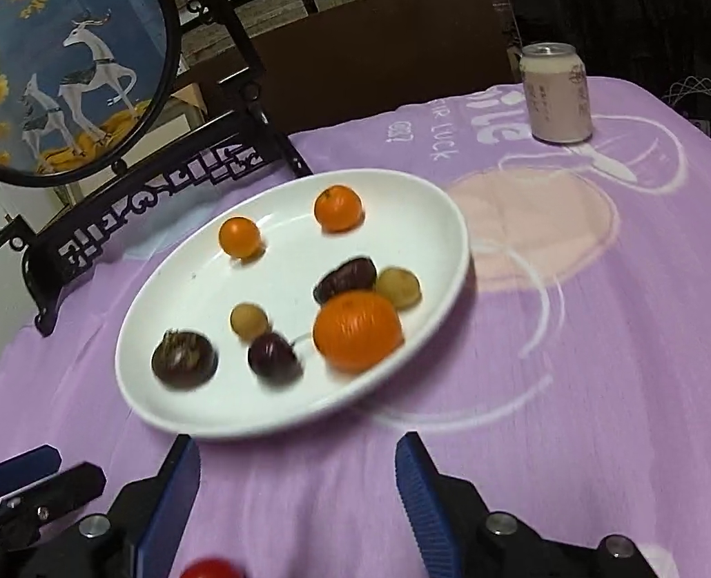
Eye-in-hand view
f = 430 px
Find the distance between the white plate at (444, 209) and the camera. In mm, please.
279 millimeters.
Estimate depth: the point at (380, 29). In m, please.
About 0.927 meters from the camera.
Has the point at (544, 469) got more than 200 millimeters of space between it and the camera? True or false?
False
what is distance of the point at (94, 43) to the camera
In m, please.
Looks like 0.343 meters.
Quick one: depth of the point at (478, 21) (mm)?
Roughly 865 millimeters from the viewpoint.
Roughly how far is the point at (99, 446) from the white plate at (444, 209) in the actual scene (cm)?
29.6 centimeters
